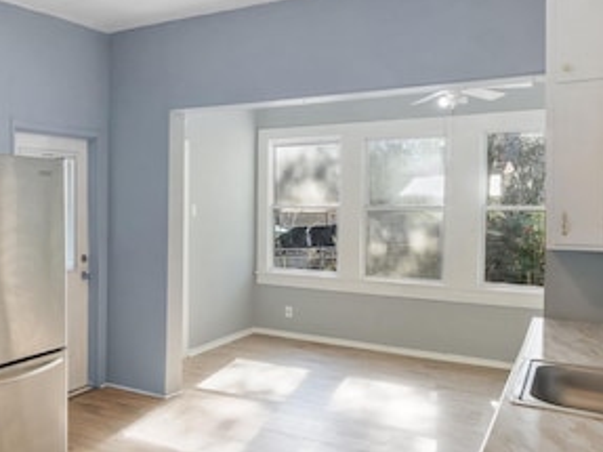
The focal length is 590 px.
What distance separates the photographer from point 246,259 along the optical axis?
6.36 meters

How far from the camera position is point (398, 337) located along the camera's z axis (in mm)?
5890

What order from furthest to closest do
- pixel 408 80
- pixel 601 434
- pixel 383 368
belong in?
pixel 383 368
pixel 408 80
pixel 601 434

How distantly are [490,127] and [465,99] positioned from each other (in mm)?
318

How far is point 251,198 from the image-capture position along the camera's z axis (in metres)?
6.40

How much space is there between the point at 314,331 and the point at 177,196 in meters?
2.61

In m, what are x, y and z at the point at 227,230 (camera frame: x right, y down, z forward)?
(-0.78, 0.04, 6.00)

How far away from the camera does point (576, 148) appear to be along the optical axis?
2.79m

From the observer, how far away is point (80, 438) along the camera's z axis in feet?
11.3

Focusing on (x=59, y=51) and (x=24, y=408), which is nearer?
(x=24, y=408)

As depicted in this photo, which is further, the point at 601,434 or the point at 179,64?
the point at 179,64

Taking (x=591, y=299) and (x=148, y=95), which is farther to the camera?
(x=148, y=95)

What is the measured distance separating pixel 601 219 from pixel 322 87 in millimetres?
1629

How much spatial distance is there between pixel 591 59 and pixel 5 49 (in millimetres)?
3115

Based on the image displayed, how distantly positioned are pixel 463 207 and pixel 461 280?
66 centimetres

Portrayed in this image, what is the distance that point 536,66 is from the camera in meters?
3.15

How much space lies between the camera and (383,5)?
11.3ft

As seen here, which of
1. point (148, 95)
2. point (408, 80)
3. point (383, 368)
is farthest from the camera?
point (383, 368)

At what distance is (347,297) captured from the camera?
6068 millimetres

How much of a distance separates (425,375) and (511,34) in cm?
296

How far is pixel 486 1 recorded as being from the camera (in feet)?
10.5

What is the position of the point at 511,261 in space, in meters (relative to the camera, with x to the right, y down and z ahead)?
(1.76, 0.30, 5.57)

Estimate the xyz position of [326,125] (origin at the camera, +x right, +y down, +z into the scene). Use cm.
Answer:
(21, -103, 606)
